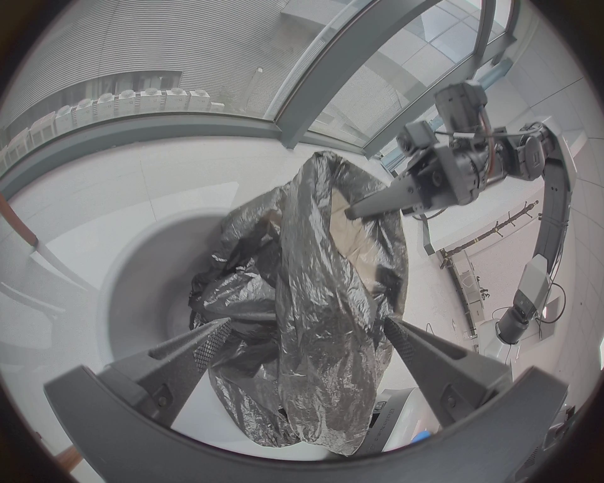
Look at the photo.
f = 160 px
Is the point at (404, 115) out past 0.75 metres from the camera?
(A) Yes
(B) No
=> A
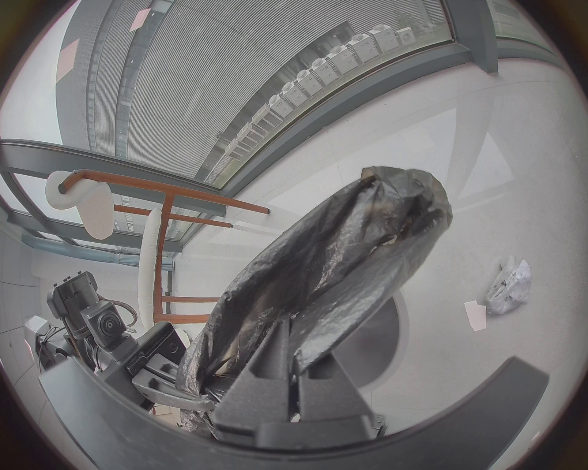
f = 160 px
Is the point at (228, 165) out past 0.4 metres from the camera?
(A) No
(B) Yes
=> B
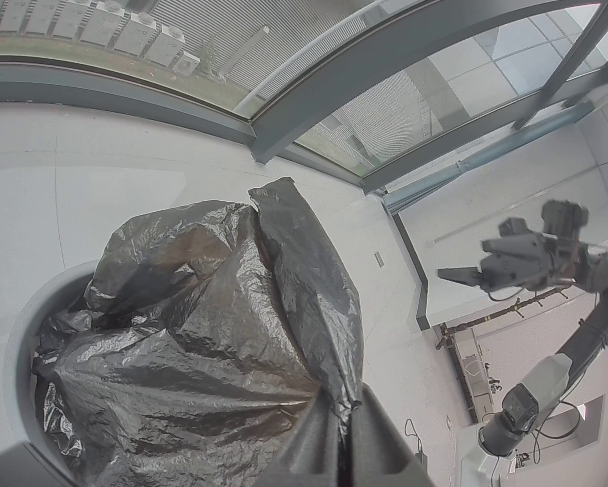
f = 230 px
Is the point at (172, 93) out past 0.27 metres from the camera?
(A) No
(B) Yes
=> B
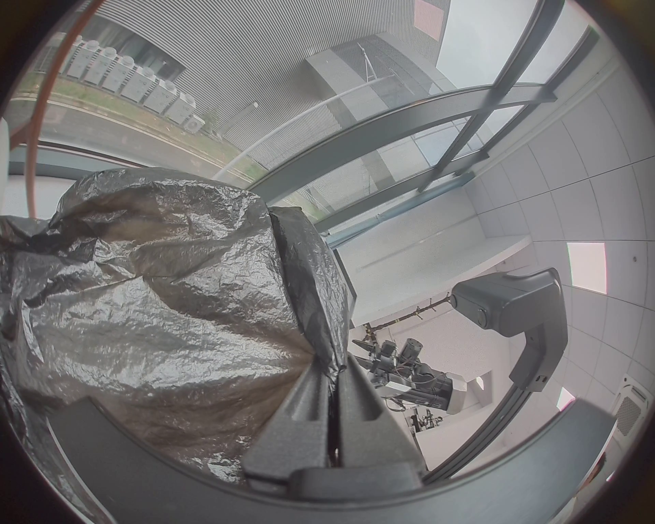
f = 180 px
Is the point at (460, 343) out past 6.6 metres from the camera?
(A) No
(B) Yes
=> A
